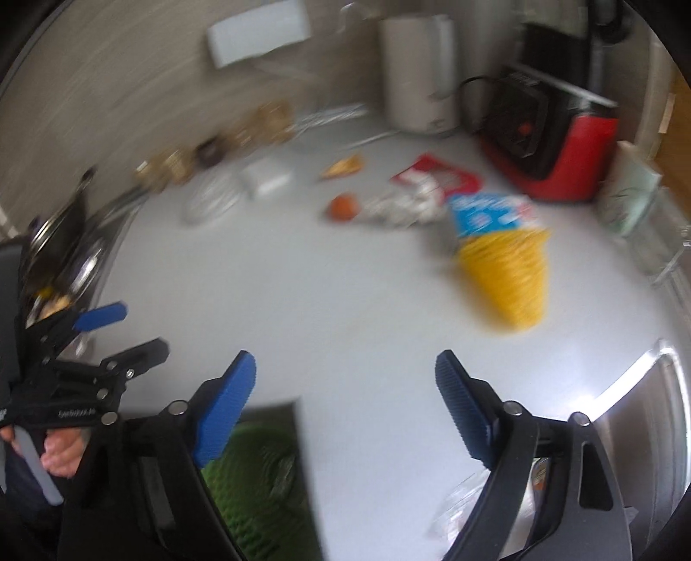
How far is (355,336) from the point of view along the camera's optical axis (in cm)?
24.8

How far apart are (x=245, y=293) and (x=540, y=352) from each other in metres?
0.33

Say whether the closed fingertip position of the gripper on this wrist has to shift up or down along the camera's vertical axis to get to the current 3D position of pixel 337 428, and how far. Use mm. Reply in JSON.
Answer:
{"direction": "down", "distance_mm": 86}

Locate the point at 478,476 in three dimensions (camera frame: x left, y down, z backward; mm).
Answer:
(-110, 158, -155)

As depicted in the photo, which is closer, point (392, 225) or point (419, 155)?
point (392, 225)

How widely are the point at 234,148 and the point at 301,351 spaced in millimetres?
493

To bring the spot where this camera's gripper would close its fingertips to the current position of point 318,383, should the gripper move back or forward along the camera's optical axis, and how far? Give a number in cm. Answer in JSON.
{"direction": "forward", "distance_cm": 9.8}

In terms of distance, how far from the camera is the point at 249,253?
337mm

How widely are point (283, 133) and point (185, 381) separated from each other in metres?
0.52

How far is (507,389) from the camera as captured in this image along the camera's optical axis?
19.1 cm

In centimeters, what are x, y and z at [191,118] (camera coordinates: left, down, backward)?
(36.7, -39.4, -46.7)

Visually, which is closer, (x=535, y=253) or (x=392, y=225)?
(x=535, y=253)

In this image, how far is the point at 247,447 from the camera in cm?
40.1

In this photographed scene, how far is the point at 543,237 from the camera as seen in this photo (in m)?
0.21

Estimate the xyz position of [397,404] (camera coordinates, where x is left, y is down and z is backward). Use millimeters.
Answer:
(-45, 102, -205)

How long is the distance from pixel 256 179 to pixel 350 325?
0.31m

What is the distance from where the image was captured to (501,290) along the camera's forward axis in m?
0.22

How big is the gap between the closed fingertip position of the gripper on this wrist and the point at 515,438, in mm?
89

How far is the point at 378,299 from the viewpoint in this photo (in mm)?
266

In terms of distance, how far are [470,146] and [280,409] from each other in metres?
0.52

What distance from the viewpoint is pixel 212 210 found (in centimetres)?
38.6

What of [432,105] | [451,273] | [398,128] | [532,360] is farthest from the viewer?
[398,128]

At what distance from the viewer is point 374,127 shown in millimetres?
501

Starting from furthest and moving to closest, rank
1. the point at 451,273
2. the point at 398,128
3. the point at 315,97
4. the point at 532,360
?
the point at 315,97 > the point at 398,128 > the point at 451,273 > the point at 532,360

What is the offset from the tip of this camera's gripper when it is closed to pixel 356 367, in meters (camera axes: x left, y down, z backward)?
(-0.010, 0.039, -0.101)

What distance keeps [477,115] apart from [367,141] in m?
0.24

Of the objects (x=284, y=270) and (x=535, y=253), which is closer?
(x=535, y=253)
